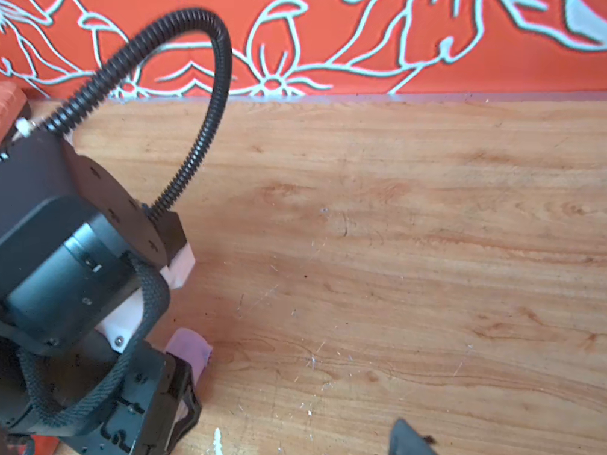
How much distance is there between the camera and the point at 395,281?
0.410 meters

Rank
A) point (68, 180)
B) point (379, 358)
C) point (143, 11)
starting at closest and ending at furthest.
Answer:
1. point (68, 180)
2. point (379, 358)
3. point (143, 11)

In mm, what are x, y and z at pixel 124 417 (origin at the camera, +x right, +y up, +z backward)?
(-105, -105, -219)

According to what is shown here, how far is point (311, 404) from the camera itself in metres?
0.341

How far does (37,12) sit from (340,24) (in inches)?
17.18

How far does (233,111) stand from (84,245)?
18.26 inches

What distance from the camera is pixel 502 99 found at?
0.561 meters

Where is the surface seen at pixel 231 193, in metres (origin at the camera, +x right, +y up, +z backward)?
(-0.088, 0.038, -0.474)

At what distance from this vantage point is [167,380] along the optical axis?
9.27 inches

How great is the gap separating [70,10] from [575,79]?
0.661 m

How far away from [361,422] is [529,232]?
0.238 meters

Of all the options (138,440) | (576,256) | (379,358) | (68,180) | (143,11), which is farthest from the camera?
(143,11)

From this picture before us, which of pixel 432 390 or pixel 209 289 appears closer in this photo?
pixel 432 390

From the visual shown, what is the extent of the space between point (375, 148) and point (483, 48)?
0.173 metres

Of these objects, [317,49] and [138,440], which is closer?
[138,440]

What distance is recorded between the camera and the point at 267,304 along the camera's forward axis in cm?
39.2

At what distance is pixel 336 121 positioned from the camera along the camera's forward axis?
54.5 centimetres

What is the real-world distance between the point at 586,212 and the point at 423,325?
196mm

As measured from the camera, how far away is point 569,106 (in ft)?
1.803

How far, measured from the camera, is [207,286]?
40.1 centimetres

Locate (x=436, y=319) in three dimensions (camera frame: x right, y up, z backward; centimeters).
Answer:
(10.8, -7.5, -38.9)

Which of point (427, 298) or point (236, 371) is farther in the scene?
point (427, 298)

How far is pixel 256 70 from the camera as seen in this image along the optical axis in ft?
1.911
